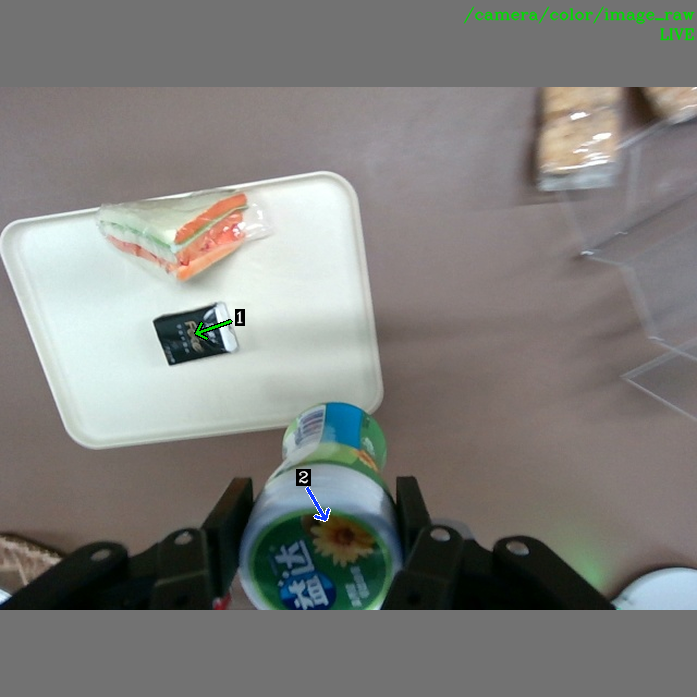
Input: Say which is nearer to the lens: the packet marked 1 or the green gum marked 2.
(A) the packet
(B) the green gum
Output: B
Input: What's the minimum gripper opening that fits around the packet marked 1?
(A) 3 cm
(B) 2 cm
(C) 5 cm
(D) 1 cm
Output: C
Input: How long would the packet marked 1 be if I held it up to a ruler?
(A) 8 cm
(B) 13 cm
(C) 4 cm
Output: A
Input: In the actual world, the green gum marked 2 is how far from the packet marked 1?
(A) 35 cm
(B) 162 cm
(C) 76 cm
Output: A
